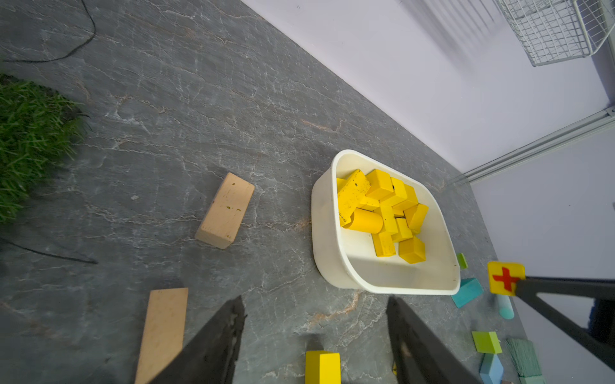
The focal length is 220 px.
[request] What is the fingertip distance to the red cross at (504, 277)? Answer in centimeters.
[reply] ~21.7 cm
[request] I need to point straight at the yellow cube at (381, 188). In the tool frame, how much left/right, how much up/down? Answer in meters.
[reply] Right: 0.100 m, down: 0.049 m
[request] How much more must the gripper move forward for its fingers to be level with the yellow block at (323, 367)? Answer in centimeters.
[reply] ~4.4 cm
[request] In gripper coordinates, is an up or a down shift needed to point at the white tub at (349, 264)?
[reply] Down
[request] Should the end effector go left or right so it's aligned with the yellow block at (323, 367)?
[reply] Right
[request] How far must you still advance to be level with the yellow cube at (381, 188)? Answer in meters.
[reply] ~0.210 m
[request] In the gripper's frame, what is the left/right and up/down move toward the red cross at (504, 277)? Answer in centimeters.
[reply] Right: 18.5 cm, down: 7.6 cm
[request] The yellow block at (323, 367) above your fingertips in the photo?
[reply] No
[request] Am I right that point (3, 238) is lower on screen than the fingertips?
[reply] No
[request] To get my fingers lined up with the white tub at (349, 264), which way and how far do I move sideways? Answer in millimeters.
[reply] Right: 37 mm
